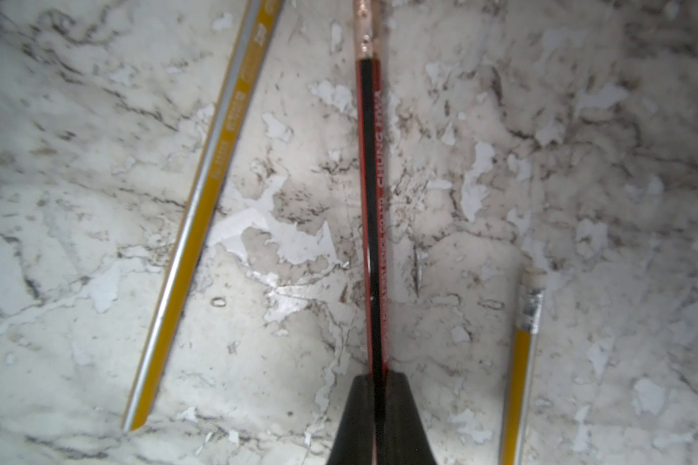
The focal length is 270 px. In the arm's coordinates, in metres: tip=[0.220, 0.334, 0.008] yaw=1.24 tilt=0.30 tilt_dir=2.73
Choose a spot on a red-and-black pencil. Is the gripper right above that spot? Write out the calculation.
Red-and-black pencil: pixel (371, 209)
Where the gripper would land: (373, 384)
Gap right in the picture ≈ -0.001 m
Gap up in the picture ≈ 0.060 m
Picture right, in the arm's axes = (cos(yaw), sin(yaw)) = (cos(1.24), sin(1.24)) = (0.325, 0.946)
Picture up, in the arm's axes = (-sin(yaw), cos(yaw)) = (-0.946, 0.325)
Move = gap right × picture right + gap up × picture up = -0.001 × (0.325, 0.946) + 0.060 × (-0.946, 0.325) = (-0.057, 0.019) m
Target = tip + move = (0.220, 0.334) + (-0.057, 0.019) = (0.163, 0.353) m
Distance to move = √((-0.057)² + 0.019²) = 0.060 m
Lined up (within 0.02 m)? 0.060 ≥ 0.02, so no
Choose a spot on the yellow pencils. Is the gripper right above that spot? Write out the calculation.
Yellow pencils: pixel (192, 251)
Where the gripper would land: (373, 384)
Gap right in the picture ≈ -0.060 m
Gap up in the picture ≈ 0.047 m
Picture right, in the arm's axes = (cos(yaw), sin(yaw)) = (cos(1.24), sin(1.24)) = (0.325, 0.946)
Picture up, in the arm's axes = (-sin(yaw), cos(yaw)) = (-0.946, 0.325)
Move = gap right × picture right + gap up × picture up = -0.060 × (0.325, 0.946) + 0.047 × (-0.946, 0.325) = (-0.064, -0.041) m
Target = tip + move = (0.220, 0.334) + (-0.064, -0.041) = (0.156, 0.293) m
Distance to move = √((-0.064)² + (-0.041)²) = 0.076 m
Lined up (within 0.02 m)? 0.076 ≥ 0.02, so no
